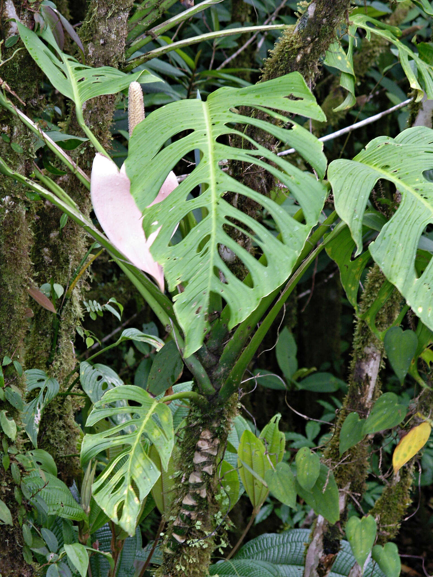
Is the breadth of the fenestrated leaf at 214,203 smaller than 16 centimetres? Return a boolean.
false
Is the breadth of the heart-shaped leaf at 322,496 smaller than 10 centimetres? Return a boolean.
true
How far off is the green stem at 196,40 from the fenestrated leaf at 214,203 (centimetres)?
approximately 58.9 centimetres
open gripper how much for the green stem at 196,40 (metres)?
approximately 0.013 metres
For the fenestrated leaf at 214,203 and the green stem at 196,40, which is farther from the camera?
the green stem
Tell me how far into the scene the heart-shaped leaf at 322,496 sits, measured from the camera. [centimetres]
approximately 137.9 centimetres
